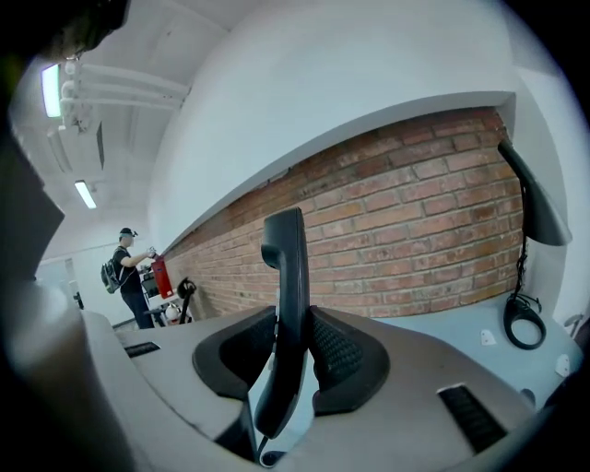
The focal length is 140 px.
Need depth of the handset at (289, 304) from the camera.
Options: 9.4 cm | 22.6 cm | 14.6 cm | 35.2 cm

9.4 cm

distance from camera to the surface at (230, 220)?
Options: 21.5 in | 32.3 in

32.3 in

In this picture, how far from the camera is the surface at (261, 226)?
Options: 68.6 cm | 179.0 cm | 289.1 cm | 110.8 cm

68.6 cm

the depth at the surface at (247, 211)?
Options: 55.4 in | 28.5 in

28.5 in

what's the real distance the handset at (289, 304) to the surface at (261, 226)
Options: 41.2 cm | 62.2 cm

62.2 cm

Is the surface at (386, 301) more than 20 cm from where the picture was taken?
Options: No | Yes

Yes

